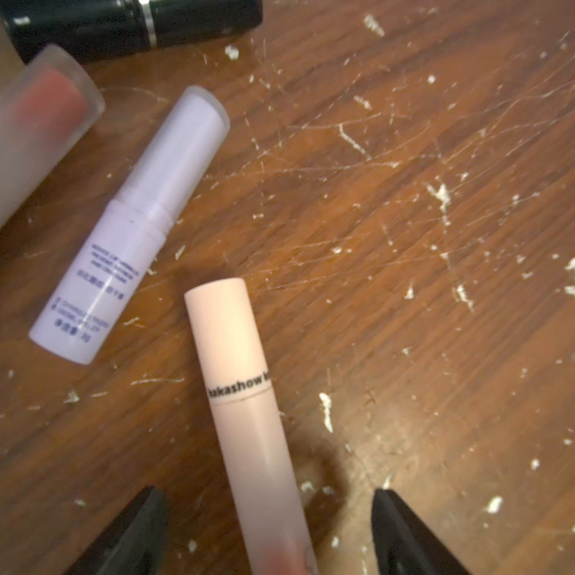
Q1. Relative to the white tube at pixel (96, 288), is steering to the left a move away from or toward it?
A1. toward

Q2. Seen from the camera, does reaching the pink-beige tube at pixel (233, 364) from its right put the hand between the white tube at pixel (96, 288) and the pink-beige tube at pixel (233, 364)?
A2. no

